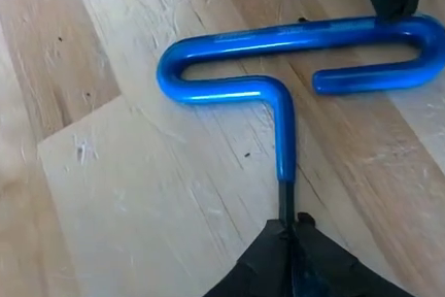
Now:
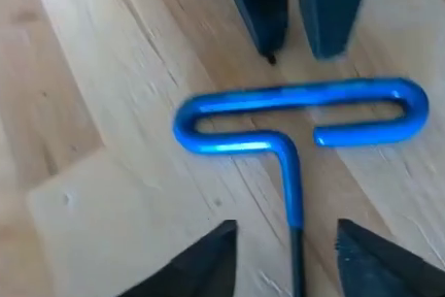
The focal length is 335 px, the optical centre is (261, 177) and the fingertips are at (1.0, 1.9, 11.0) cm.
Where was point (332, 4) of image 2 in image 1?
out of view
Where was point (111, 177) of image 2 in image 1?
[127, 127]
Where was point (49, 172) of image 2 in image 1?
[63, 121]
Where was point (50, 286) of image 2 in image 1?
[62, 244]
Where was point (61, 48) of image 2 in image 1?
out of view
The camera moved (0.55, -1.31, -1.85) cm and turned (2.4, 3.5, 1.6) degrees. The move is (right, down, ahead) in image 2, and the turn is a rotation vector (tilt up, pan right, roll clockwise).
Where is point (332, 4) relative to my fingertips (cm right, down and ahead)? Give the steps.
Same point in image 1: out of view, so can't triangulate
Depth ≈ 10.5 cm
Right of the camera = (x - centre x) * depth / focal length = (332 - 261) * 10.5 / 335 = 2.2 cm
Down from the camera = (y - centre y) * depth / focal length = (4 - 177) * 10.5 / 335 = -5.4 cm
From the fingertips = (right, down, depth) - fingertips = (2.2, -5.4, 10.5) - (1.0, 1.9, 11.0) = (1.2, -7.3, -0.5) cm
If I closed now, would that point be between the fingertips? no
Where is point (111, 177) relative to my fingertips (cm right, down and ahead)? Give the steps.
Same point in image 1: (127, 127)
Lens distortion: small
With the camera's turn undone = (127, 127) rotated by (-2.4, -3.5, -1.6) degrees = (102, 144)
Shift in y = 144 - 177 = -33 px
Pixels from centre = 144 - 177 = -33 px
Depth = (focal length * move down - pixels from centre * move ahead) / shift = (335 * (-1.31) - (-33) * (-1.85)) / (-33) = (-438.85 - 61.05) / (-33) = -499.9 / (-33) = 15.1 cm
Right of the camera = (x - centre x) * depth / focal length = (111 - 261) * 15.1 / 335 = -6.8 cm
Down from the camera = (y - centre y) * depth / focal length = (177 - 177) * 15.1 / 335 = 0.0 cm
From the fingertips = (right, down, depth) - fingertips = (-6.8, 0.0, 15.1) - (1.0, 1.9, 11.0) = (-7.8, -1.9, 4.1) cm
If I closed now, would that point be between the fingertips? no
